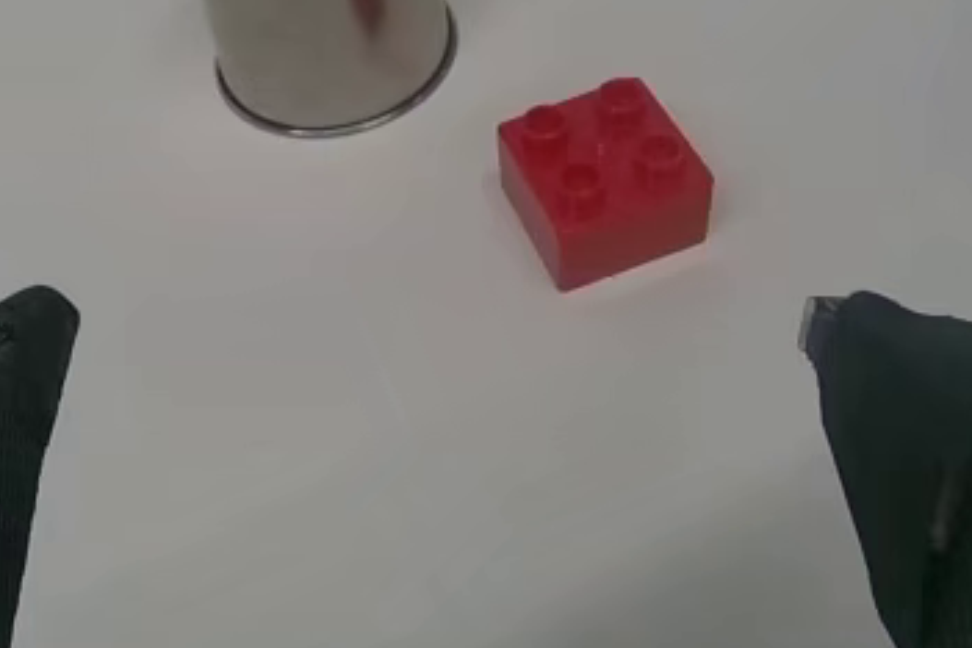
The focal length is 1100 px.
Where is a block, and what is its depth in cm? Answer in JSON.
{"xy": [602, 178], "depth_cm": 19.8}
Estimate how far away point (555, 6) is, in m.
0.259
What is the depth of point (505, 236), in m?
0.220
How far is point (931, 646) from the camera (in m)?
0.080
